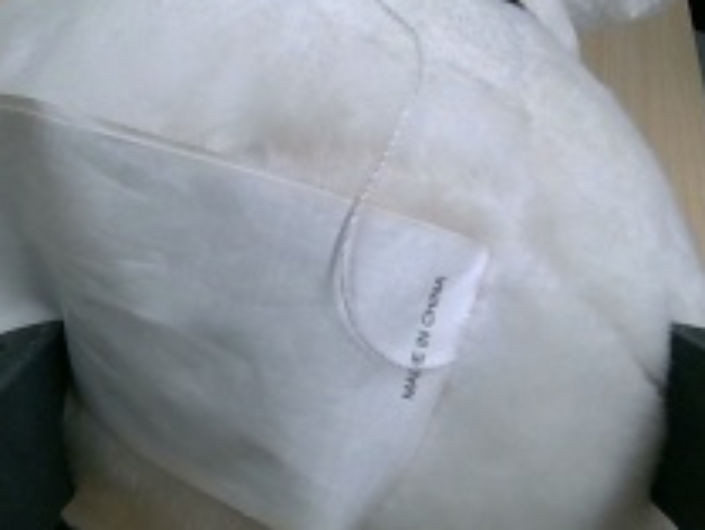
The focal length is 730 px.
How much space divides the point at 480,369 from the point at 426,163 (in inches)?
0.95

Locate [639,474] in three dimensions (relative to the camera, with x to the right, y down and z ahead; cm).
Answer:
(3.6, 2.6, 9.4)

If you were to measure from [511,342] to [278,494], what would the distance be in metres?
0.03

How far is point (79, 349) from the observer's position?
0.09 meters

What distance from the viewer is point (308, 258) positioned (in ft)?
0.26

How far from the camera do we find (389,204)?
0.265 ft

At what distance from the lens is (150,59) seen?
0.274ft

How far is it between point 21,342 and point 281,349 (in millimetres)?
30

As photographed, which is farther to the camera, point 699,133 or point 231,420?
point 699,133

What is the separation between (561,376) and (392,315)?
0.02 meters

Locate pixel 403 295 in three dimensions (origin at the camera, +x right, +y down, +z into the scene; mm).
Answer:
(5, 3, 81)

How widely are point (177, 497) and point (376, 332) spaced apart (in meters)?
0.03

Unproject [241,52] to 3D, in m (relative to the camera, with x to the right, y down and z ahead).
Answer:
(-0.013, -0.024, 0.084)

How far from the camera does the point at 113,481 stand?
0.294 feet

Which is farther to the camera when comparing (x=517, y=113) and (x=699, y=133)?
(x=699, y=133)

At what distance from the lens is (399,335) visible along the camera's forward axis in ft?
0.27

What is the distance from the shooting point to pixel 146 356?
0.272 feet

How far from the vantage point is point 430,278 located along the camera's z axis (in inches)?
3.22

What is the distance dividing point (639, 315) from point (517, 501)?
2.7 cm

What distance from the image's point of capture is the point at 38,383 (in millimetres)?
80

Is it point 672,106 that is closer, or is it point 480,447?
point 480,447
